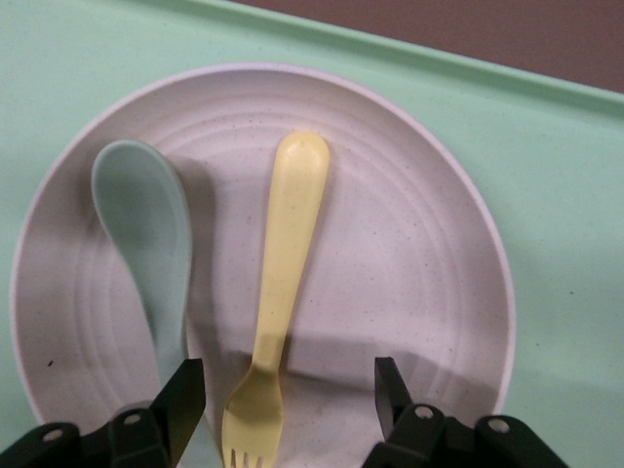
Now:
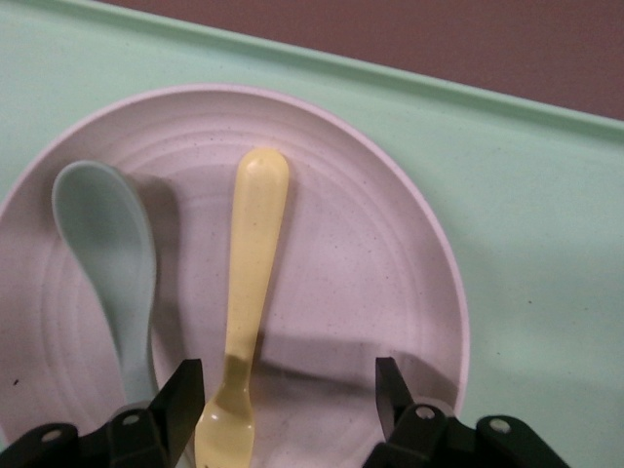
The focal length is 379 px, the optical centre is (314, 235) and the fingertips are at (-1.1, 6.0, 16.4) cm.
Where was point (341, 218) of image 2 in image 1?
[381, 204]
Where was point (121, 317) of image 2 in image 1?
[156, 300]
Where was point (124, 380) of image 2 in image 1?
[158, 364]
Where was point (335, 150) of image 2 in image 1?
[378, 133]
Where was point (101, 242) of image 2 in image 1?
[138, 224]
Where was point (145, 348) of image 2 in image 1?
[180, 332]
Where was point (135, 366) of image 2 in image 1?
[169, 349]
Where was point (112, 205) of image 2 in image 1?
[151, 186]
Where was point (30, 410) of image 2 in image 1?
[63, 391]
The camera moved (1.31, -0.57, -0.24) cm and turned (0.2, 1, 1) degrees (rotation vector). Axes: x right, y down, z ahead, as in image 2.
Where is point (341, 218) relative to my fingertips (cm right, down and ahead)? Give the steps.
In image 1: (381, 204)
Lens distortion: small
With the camera's turn undone = (381, 204) rotated by (-0.2, -1, -1) degrees = (374, 204)
Disparity in x = 374 - 341 = 33 px
Pixels from centre = 374 - 314 = 60 px
Depth = (focal length * move right - pixels from centre * move ahead) / disparity = (379 * 1.31 - 60 * (-0.24)) / 33 = (496.49 - (-14.4)) / 33 = 510.89 / 33 = 15.5 cm
Right of the camera = (x - centre x) * depth / focal length = (341 - 314) * 15.5 / 379 = 1.1 cm
Down from the camera = (y - centre y) * depth / focal length = (218 - 235) * 15.5 / 379 = -0.7 cm
From the fingertips = (right, down, depth) - fingertips = (1.1, -0.7, 15.5) - (-1.1, 6.0, 16.4) = (2.2, -6.7, -0.9) cm
Between the fingers? no
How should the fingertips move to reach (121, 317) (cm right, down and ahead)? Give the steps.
In image 1: (156, 300)
Lens distortion: small
With the camera's turn undone = (156, 300) rotated by (-0.2, -1, -1) degrees = (149, 305)
Disparity in x = 149 - 121 = 28 px
Pixels from centre = 149 - 314 = -165 px
Depth = (focal length * move right - pixels from centre * move ahead) / disparity = (379 * 1.31 - (-165) * (-0.24)) / 28 = (496.49 - 39.6) / 28 = 456.89 / 28 = 16.3 cm
Right of the camera = (x - centre x) * depth / focal length = (121 - 314) * 16.3 / 379 = -8.3 cm
Down from the camera = (y - centre y) * depth / focal length = (317 - 235) * 16.3 / 379 = 3.5 cm
From the fingertips = (right, down, depth) - fingertips = (-8.3, 3.5, 16.3) - (-1.1, 6.0, 16.4) = (-7.2, -2.5, -0.1) cm
Between the fingers? no
